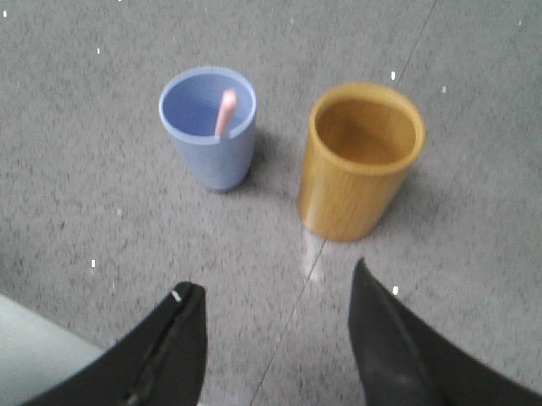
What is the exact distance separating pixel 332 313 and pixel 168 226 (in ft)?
0.563

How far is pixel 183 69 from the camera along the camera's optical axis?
1.648ft

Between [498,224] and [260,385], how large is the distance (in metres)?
0.264

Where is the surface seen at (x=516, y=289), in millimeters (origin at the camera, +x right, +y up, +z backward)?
(215, -76, -383)

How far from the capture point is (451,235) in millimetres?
407

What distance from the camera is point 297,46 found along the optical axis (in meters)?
0.520

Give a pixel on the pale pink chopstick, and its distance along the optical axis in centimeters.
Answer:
(225, 113), 24.9 centimeters

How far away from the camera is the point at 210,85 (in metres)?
0.371

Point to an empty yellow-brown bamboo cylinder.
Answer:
[362, 163]

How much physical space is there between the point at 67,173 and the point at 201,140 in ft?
0.622

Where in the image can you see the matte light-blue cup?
(208, 132)

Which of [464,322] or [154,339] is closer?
[154,339]

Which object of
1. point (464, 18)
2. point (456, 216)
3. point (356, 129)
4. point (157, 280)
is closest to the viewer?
point (356, 129)

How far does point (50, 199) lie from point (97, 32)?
0.234 meters

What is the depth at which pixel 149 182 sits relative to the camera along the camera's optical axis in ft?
1.417

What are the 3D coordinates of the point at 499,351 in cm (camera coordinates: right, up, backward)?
(18.8, -12.2, -35.9)

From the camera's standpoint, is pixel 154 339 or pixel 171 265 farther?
pixel 171 265

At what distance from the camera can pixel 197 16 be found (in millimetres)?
545

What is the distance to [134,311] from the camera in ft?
1.222

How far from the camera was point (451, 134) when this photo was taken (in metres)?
0.461
